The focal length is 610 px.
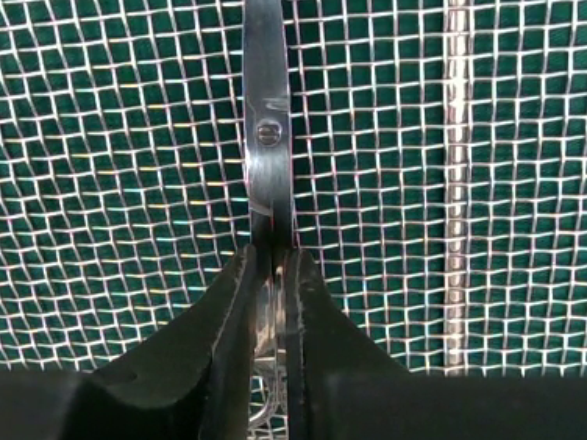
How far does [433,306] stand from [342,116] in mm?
57

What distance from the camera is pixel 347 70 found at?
0.424 feet

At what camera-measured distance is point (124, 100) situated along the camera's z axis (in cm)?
13.6

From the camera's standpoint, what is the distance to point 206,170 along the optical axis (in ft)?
0.47

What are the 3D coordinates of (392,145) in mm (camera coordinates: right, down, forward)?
(22, -17, 137)

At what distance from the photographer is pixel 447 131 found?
0.441 feet

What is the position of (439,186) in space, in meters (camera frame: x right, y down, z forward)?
(0.034, -0.008, 0.141)

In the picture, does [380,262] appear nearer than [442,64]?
No

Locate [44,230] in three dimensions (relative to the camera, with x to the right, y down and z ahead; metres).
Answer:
(-0.063, 0.002, 0.154)

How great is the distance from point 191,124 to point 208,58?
1.6cm

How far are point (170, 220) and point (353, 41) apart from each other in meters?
0.06

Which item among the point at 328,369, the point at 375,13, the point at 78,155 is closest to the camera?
the point at 328,369

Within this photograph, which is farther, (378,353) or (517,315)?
(517,315)

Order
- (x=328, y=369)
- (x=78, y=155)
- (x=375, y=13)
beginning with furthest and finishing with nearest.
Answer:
(x=78, y=155), (x=375, y=13), (x=328, y=369)

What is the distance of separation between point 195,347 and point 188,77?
0.07m

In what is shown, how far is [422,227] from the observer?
0.481 ft

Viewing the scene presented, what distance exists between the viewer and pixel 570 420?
3.2 centimetres

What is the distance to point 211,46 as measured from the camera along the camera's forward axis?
0.422ft

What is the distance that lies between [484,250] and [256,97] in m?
0.07

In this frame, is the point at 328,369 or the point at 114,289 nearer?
the point at 328,369

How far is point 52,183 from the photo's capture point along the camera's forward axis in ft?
0.48

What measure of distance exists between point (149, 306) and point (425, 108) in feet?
0.29

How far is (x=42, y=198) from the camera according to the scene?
0.491 ft
